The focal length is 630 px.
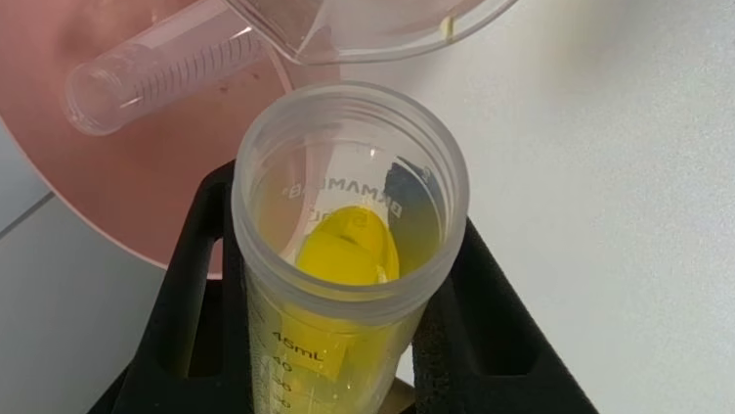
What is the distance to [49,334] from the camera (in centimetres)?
50.5

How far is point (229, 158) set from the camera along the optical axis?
27.8cm

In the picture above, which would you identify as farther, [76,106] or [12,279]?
[12,279]

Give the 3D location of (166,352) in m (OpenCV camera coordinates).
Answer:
(-0.026, 0.019, 0.080)

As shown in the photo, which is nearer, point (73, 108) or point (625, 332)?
point (73, 108)

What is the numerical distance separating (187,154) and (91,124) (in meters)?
0.045

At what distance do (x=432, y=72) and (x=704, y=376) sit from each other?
6.51 inches

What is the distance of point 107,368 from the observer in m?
0.677

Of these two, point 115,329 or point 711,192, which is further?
point 115,329

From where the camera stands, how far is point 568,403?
77 mm

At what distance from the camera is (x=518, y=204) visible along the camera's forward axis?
26.2cm

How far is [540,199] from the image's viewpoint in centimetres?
25.6

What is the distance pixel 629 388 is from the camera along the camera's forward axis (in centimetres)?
29.8

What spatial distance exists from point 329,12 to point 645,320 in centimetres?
20.2

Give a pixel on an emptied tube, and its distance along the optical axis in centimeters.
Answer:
(159,75), 23.8 centimeters

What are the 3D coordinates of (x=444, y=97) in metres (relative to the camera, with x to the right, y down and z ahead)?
(0.028, -0.042, 0.246)

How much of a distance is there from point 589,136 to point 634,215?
36mm

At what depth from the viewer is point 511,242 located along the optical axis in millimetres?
275
